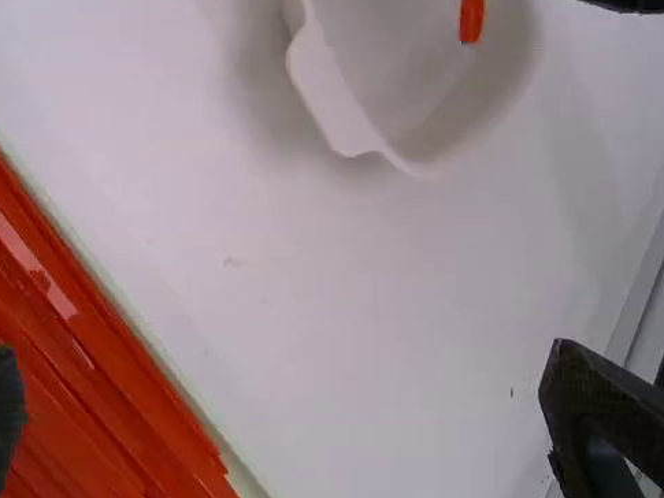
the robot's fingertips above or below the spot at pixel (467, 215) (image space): Below.
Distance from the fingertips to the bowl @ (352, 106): 16.0 cm.
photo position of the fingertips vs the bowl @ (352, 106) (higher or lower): Lower.
